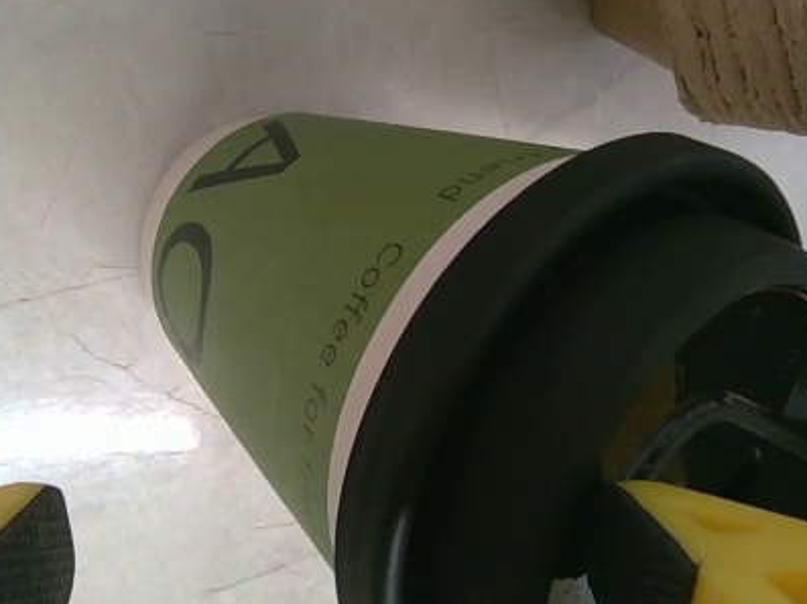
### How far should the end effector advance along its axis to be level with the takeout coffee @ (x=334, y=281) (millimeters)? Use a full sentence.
Projected onto the approach axis, the distance from the fingertips to the takeout coffee @ (x=334, y=281) comes to 28 mm.

